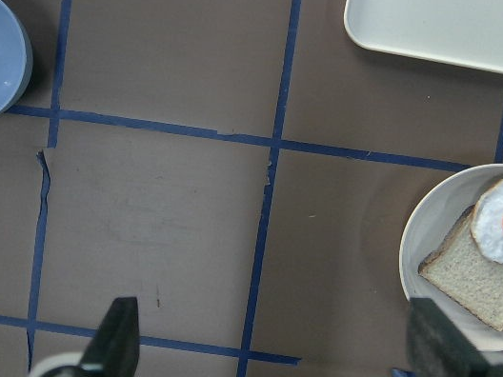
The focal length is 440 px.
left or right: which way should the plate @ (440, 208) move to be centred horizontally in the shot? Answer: left
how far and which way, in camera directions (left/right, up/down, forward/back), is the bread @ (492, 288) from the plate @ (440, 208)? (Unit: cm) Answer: 5.3 right; 8.6 down; 0.4 back
